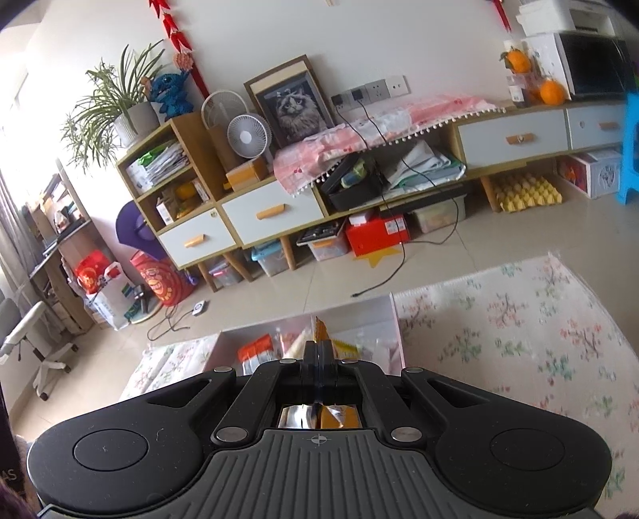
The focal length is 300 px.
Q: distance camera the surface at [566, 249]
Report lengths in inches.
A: The surface at [566, 249] sits about 26.7 in away.
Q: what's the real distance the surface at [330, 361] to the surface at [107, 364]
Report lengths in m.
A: Straight line: 1.738 m.
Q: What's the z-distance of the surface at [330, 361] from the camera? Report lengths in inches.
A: The depth is 3.9 in.
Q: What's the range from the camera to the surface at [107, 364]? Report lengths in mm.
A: It's 1286 mm away.
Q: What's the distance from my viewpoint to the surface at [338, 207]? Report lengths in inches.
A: Maybe 40.1 in.
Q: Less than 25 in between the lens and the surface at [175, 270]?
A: nope
